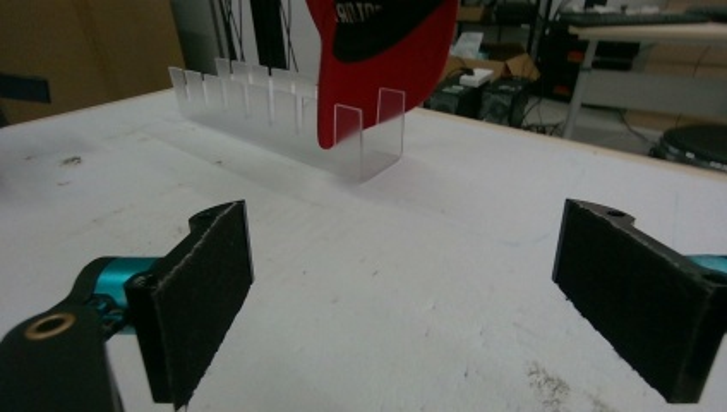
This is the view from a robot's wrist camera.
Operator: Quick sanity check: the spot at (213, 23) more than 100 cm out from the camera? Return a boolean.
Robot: true
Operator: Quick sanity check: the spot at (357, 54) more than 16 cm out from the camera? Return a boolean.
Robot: true
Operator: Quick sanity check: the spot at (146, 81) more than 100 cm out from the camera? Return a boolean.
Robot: true
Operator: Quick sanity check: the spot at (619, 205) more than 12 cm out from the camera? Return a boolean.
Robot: true
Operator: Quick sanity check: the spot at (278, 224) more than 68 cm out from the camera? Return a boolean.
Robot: false
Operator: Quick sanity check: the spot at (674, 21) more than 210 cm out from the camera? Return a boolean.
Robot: false
